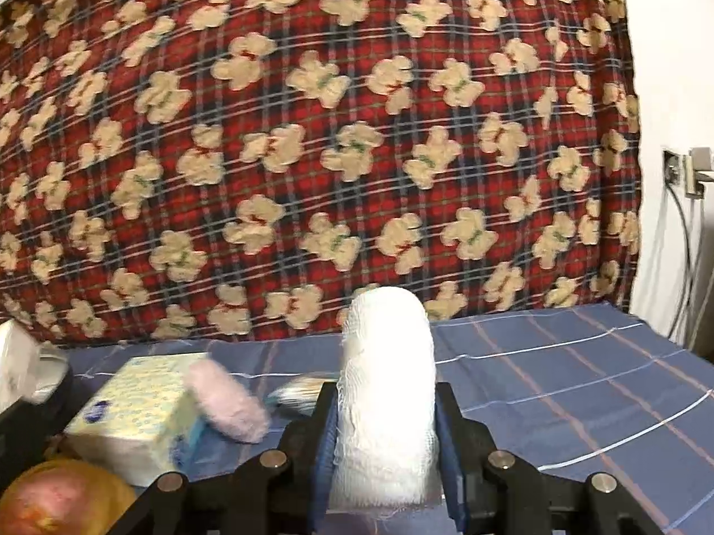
The width across the white gauze roll works out to thirty-one millimetres.
Looking through the camera, the white gauze roll is about ninety-five millimetres away.
The blue checked sheet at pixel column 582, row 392 has a depth from the camera of two hundred ninety-eight millimetres.
The depth of the yellow-patterned tissue box is one hundred eighty-two millimetres.
The vector from the blue checked sheet at pixel column 582, row 392 to the white gauze roll at pixel column 387, row 448 has a length of two hundred eighty-seven millimetres.
